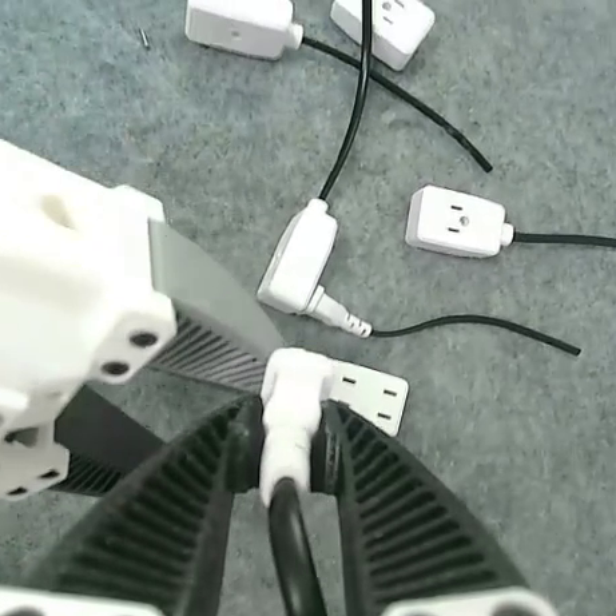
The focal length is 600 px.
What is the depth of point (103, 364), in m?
0.113
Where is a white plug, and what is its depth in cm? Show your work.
Location: (250, 27)
Opposite edges: (186, 30), (302, 30)
Apparent span = 302 - 186 = 116 px
True span: about 5.7 cm
Depth = focal length * true span / apparent span = 600 * 5.7 / 116 = 29.5 cm
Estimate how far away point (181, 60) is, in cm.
30.7
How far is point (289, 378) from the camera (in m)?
0.122
